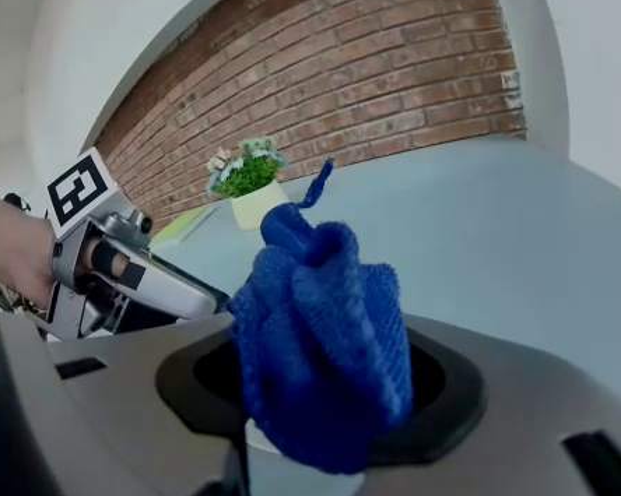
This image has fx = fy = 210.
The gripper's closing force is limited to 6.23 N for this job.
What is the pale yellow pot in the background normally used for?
Holding a plant or flowers
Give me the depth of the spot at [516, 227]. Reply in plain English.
Roughly 183 millimetres from the viewpoint.
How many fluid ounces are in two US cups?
16 fluid ounces
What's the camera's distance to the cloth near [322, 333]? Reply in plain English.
Around 75 millimetres.
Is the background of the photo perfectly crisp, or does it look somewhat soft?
The background looks somewhat soft, without crisp fine detail.
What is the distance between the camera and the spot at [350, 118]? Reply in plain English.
It's about 532 millimetres away.
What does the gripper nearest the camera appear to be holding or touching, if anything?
It appears to be holding a crumpled blue cloth.
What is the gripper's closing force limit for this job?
6.23 N
